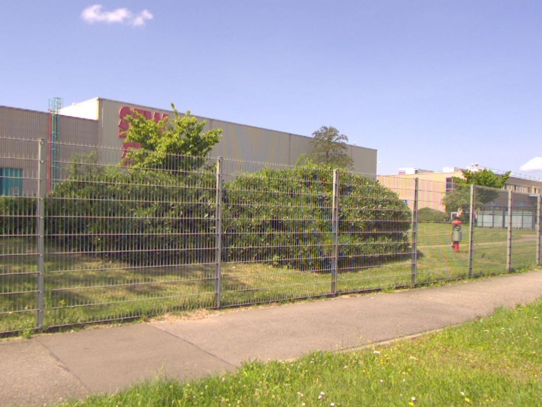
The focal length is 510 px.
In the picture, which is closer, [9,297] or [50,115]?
[9,297]

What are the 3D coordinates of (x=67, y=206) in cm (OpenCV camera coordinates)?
(-367, 4, 872)

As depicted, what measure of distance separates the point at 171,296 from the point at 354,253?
17.3 ft

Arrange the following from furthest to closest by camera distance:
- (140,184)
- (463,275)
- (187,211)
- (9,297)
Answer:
(463,275), (140,184), (187,211), (9,297)

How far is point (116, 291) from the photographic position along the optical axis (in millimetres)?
7125

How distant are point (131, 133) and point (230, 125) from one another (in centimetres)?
4236

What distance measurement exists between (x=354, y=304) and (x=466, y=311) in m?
1.59

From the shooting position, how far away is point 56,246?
344 inches

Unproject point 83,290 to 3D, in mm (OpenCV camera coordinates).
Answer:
(-2683, 1198, 6915)

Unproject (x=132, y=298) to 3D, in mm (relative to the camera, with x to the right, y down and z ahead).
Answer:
(-1935, 1274, 6831)

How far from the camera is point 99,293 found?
693cm

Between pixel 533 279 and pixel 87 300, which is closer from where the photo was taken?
pixel 87 300

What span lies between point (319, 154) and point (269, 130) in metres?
11.5

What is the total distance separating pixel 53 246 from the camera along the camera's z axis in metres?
8.71

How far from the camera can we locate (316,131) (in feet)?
240

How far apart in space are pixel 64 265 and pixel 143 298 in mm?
1828

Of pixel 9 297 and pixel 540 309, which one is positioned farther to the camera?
pixel 540 309

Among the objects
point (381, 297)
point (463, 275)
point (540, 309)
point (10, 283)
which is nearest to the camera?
point (10, 283)

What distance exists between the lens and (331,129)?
69433mm

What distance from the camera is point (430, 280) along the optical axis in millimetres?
10929

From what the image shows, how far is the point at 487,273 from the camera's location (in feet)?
42.3

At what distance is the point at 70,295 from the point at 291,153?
65.8 m

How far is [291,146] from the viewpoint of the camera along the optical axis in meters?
71.7
